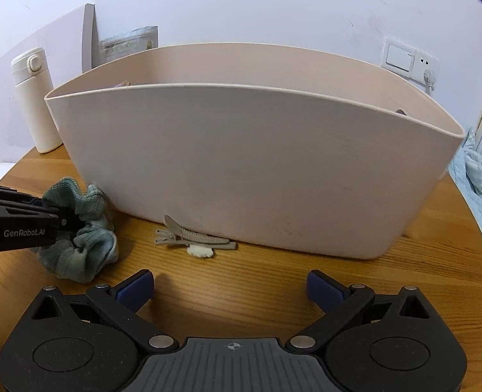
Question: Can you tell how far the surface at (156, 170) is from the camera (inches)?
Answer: The depth is 5.3 inches.

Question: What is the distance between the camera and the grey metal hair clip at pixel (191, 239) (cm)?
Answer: Roughly 16.8 centimetres.

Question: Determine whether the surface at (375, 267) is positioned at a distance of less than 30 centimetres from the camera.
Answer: Yes.

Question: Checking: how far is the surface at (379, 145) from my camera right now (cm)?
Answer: Its depth is about 9.1 centimetres.

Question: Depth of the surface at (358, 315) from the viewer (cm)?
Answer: The surface at (358, 315) sits about 6.9 centimetres away.

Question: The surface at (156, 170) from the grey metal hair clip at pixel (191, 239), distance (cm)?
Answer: Roughly 5.9 centimetres.

